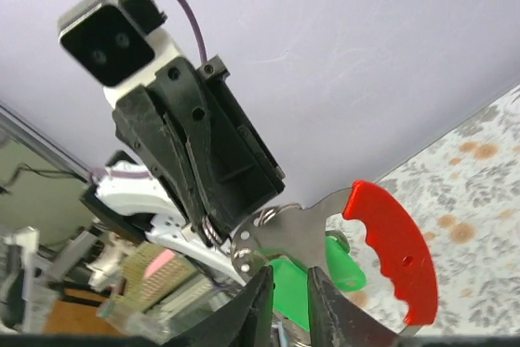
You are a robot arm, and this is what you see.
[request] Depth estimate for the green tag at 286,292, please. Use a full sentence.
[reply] The green tag at 286,292 is at a depth of 6.2 inches.
